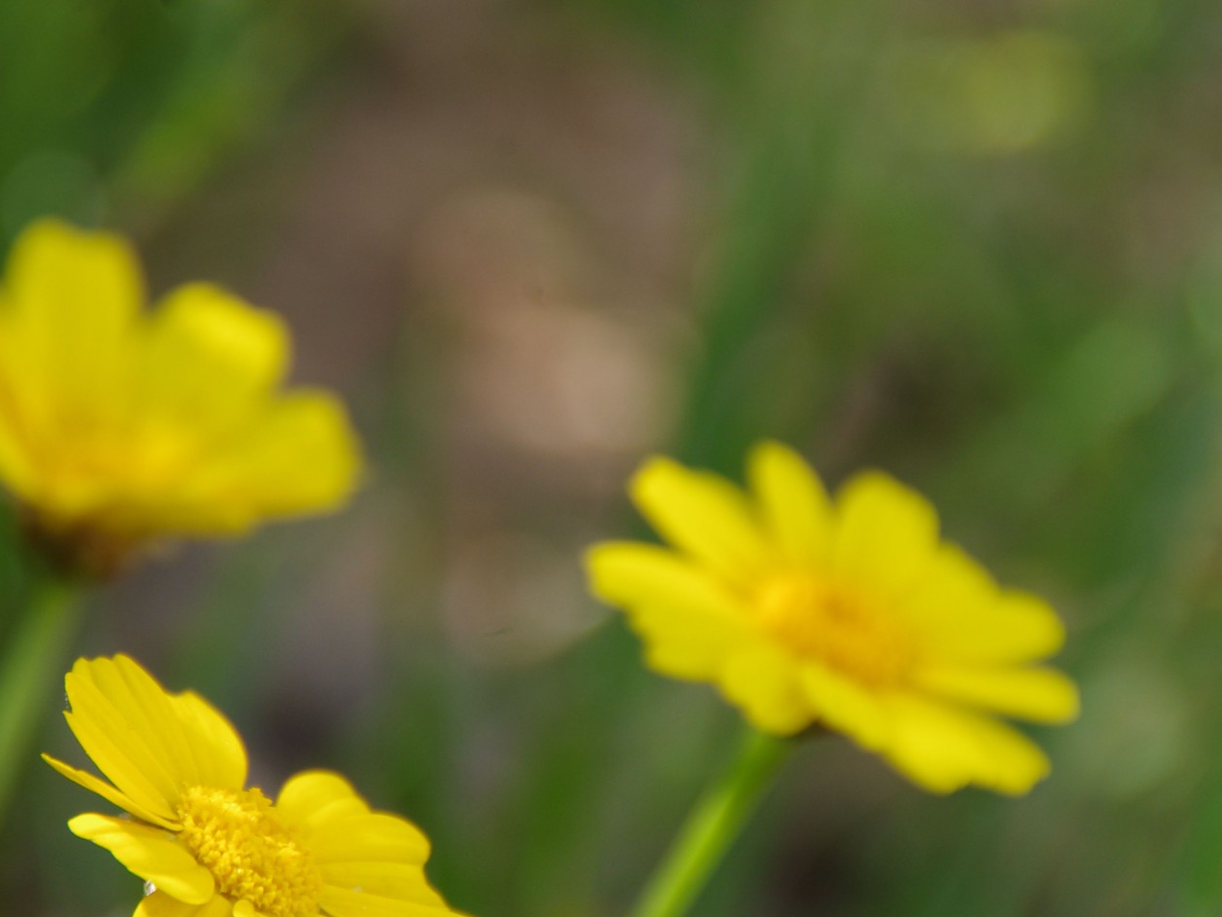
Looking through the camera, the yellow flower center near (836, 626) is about 19.4 cm away.
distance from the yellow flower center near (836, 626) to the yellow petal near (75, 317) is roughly 6.8 cm
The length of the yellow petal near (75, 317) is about 1.6 cm.
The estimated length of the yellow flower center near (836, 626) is 1.3 cm.
